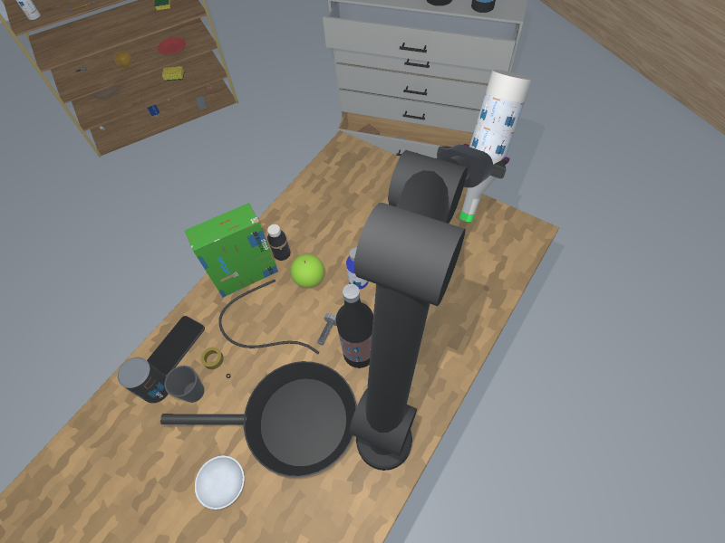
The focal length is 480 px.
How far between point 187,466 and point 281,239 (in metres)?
0.549

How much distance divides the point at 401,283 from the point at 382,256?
0.035 metres

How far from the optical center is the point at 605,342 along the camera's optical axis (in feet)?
6.258

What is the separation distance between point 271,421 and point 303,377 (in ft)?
0.376

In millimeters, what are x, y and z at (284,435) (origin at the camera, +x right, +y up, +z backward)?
(-167, -351, -1031)

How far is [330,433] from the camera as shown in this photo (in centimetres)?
102.9

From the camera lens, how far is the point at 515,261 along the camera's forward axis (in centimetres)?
122.9

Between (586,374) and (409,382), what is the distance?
55.23 inches

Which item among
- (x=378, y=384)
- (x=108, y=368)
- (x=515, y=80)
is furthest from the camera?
(x=108, y=368)

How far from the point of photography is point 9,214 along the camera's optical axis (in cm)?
238.5

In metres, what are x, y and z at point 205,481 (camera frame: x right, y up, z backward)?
(-0.322, -0.430, -0.989)

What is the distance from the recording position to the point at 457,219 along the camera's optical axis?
4.280ft

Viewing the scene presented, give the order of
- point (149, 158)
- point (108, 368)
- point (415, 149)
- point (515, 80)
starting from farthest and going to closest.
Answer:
point (149, 158), point (415, 149), point (108, 368), point (515, 80)

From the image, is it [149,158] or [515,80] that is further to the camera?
[149,158]

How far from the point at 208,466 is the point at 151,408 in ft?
0.652

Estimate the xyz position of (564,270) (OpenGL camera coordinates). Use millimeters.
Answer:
(869, 6, -2082)

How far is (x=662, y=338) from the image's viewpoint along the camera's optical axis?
190.6 cm

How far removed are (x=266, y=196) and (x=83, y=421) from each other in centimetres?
148.0

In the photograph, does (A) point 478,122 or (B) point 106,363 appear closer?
(A) point 478,122

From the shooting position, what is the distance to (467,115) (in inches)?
88.09

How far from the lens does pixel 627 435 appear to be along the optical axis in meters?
1.726

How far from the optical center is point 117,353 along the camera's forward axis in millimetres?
1978

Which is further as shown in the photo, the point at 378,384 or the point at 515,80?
the point at 515,80
